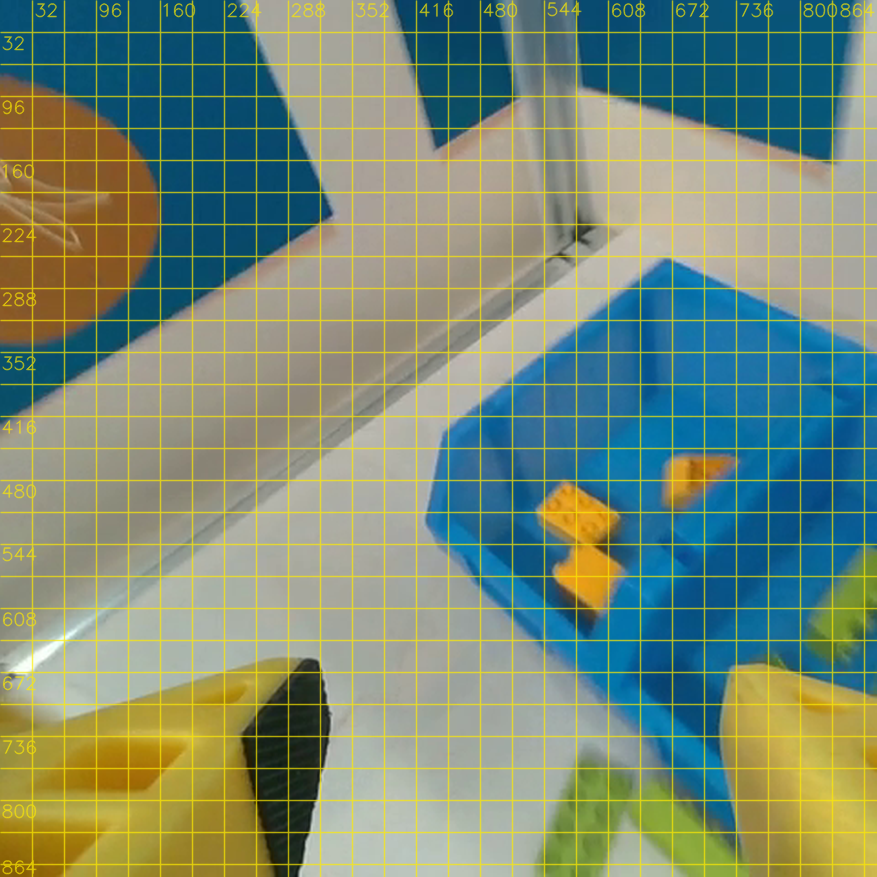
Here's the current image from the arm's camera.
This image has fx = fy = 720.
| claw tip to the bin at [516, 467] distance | 15.3 inches |
